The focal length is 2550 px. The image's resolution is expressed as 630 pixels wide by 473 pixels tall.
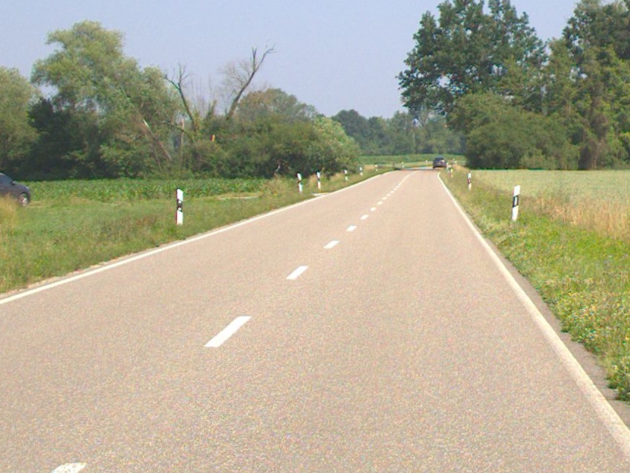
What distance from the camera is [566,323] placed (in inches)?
925

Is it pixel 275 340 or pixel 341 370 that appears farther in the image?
pixel 275 340

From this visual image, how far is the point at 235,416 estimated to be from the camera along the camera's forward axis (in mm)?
15163

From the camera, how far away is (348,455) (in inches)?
520

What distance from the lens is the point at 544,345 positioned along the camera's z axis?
20.8 metres

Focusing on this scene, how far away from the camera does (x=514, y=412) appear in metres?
15.4

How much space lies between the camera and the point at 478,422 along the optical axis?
14.8 meters

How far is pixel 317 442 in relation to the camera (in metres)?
13.8

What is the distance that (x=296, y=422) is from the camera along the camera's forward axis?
1478cm

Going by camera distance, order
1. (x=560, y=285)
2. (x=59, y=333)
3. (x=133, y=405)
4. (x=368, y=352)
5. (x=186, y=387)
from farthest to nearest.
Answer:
(x=560, y=285), (x=59, y=333), (x=368, y=352), (x=186, y=387), (x=133, y=405)

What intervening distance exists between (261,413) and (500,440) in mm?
1923

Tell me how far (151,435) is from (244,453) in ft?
3.35

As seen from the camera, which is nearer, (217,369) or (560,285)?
(217,369)

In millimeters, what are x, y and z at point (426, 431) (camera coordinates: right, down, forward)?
(624, 1083, 14271)

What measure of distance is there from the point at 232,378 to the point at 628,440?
451 centimetres

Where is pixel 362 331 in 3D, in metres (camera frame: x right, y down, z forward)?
(0.41, 0.82, 22.26)

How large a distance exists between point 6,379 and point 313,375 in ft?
6.92

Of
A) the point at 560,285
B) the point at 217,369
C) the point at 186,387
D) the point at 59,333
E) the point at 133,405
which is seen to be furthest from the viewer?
the point at 560,285

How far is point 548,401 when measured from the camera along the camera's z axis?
15.9 metres

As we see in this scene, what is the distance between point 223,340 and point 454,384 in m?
4.26

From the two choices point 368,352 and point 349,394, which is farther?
point 368,352

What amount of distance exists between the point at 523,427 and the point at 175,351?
6.06 metres

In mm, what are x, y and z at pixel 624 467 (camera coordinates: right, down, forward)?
(1541, 1145, 12661)
